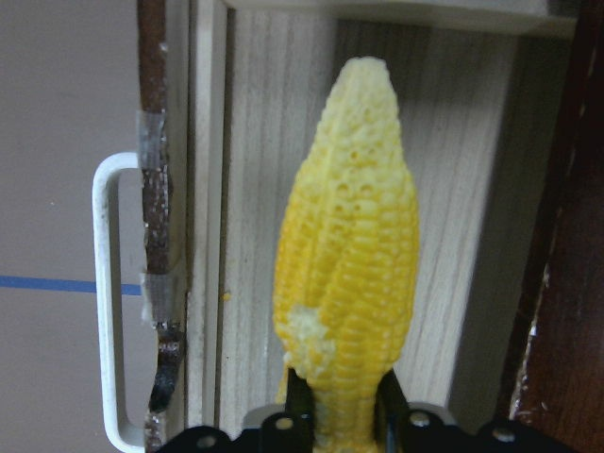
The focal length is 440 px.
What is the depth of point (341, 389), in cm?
12.4
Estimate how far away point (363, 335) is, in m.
0.12
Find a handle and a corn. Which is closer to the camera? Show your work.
Handle: pixel (114, 343), depth ≈ 22.6 cm
Corn: pixel (349, 243), depth ≈ 11.4 cm
Comparison: 11.4 < 22.6
Closer: corn
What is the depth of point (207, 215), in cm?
19.0
